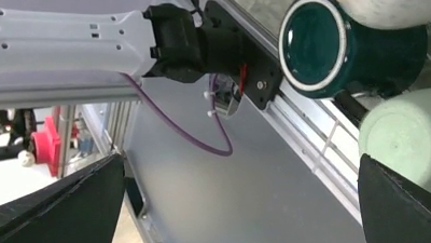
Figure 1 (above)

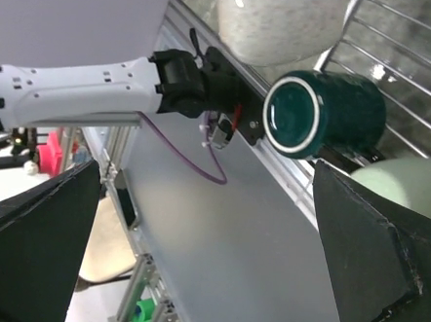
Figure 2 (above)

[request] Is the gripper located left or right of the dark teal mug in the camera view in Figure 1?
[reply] Left.
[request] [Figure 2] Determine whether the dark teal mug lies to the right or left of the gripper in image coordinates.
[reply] Right.
